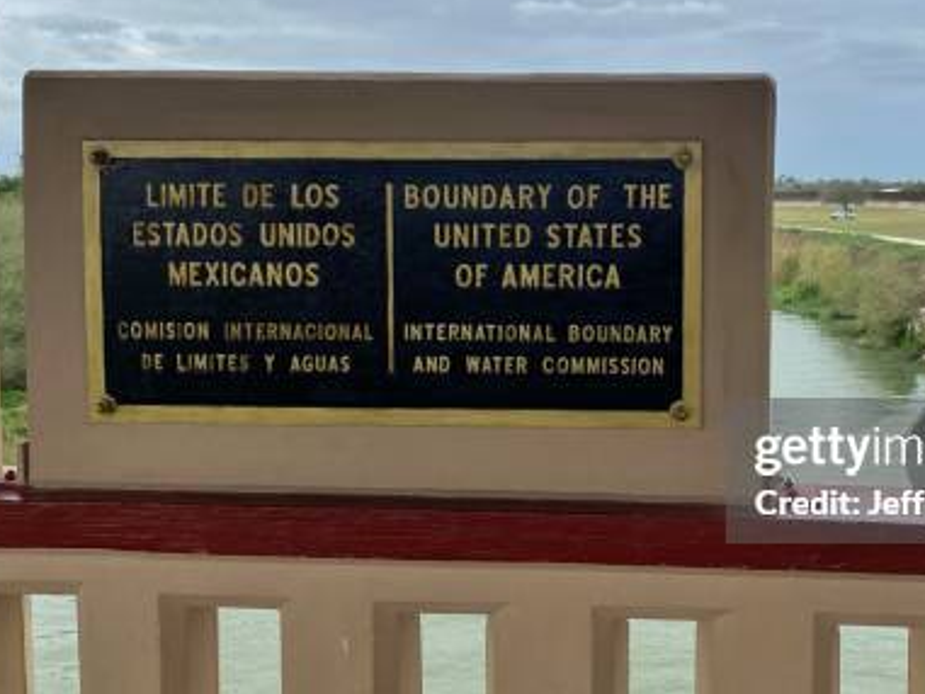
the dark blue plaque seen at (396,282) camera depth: 1.093 m.
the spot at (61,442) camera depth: 1.114 m.
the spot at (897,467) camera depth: 1.130 m.
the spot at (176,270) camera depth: 1.098 m.
